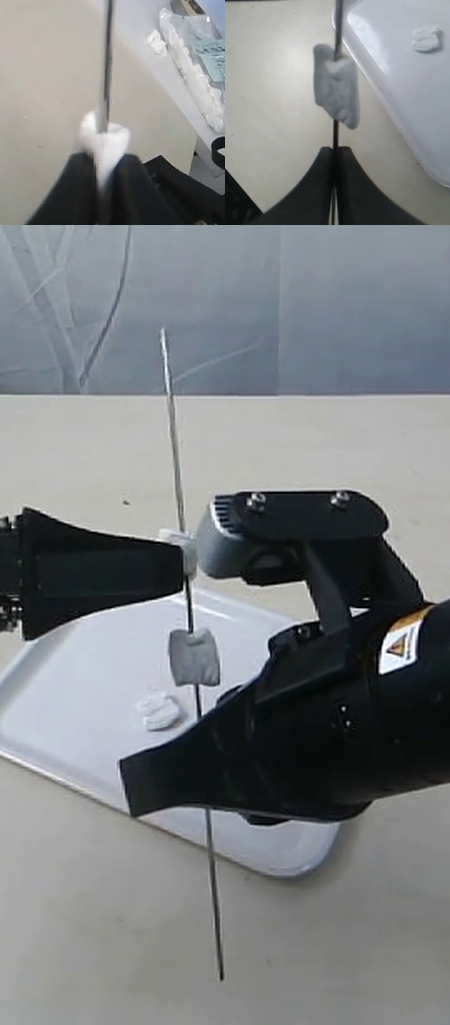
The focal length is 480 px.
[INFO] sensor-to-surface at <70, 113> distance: 21.9 inches.
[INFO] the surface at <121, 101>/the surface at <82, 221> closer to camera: The surface at <82, 221>.
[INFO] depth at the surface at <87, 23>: 29.3 inches.
